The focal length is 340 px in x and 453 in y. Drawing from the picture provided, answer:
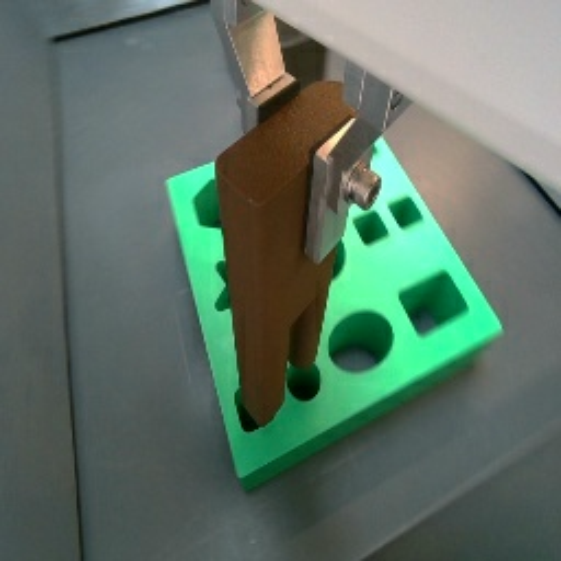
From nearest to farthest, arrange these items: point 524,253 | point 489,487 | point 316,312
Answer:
point 316,312 → point 489,487 → point 524,253

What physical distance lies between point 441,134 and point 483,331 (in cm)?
25.1

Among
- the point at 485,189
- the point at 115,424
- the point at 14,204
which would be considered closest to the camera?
the point at 115,424

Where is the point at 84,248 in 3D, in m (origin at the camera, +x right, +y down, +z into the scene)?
(-0.209, -0.028, 0.376)

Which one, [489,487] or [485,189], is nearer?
[489,487]

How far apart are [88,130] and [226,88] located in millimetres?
192

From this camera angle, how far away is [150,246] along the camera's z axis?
37.6 centimetres

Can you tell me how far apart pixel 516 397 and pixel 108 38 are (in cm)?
65.6

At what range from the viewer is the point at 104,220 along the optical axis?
391 mm

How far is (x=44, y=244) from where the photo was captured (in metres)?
0.354

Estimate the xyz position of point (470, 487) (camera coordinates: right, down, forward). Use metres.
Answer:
(0.159, 0.125, 0.276)

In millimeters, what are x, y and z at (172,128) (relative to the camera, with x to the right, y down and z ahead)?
(-136, -155, 456)

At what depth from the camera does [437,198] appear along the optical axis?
404 mm

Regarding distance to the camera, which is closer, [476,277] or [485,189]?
[476,277]

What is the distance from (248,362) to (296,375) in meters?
0.107

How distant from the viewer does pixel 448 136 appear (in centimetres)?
44.9

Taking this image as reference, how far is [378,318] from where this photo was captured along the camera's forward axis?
29.2 centimetres

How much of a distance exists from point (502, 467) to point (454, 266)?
0.432 ft

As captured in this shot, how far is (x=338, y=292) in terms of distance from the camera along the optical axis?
0.967 feet

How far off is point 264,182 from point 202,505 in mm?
231

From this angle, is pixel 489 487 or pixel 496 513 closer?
pixel 496 513

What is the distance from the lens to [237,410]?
0.256m

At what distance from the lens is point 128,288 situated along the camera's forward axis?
0.355m
